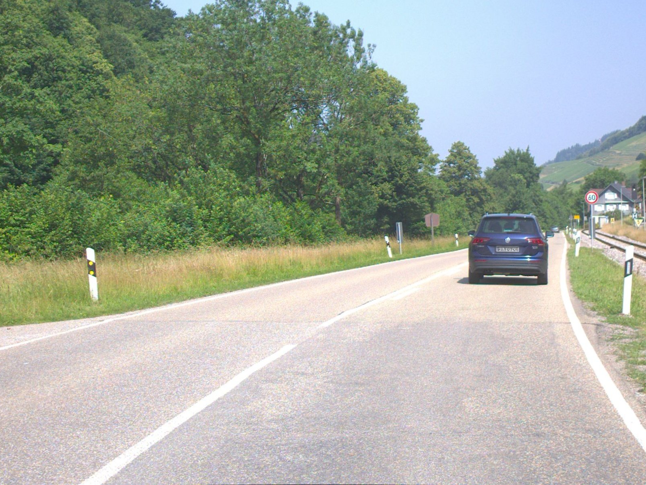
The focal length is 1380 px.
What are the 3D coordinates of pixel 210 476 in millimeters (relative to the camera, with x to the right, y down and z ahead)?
(-689, 1426, 8492)

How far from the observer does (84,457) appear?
9.21m

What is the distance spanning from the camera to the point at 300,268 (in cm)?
4088

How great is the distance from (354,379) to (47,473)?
5.61 meters

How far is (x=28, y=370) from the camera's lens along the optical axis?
1470 centimetres

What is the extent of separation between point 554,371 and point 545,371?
104 mm

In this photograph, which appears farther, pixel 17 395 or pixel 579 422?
pixel 17 395

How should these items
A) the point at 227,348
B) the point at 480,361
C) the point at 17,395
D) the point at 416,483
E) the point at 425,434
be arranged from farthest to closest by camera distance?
the point at 227,348 > the point at 480,361 > the point at 17,395 > the point at 425,434 > the point at 416,483

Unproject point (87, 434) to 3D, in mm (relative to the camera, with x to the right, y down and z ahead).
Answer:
(-1749, 1412, 10242)

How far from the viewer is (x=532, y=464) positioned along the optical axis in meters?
8.92

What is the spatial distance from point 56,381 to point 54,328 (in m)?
7.82

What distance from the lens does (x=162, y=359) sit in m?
15.8

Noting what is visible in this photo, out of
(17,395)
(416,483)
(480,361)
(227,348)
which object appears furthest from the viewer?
(227,348)

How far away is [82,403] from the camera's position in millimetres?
11918

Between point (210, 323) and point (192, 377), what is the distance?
23.9ft

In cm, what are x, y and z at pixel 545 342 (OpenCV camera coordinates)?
(281, 126, 1753)

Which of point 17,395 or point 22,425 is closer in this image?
point 22,425

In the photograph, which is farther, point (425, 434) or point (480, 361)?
point (480, 361)

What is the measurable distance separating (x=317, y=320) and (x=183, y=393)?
875cm

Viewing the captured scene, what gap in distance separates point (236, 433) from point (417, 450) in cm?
151

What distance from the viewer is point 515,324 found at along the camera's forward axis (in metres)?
20.4

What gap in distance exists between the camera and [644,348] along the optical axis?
16.7m

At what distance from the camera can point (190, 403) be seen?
471 inches
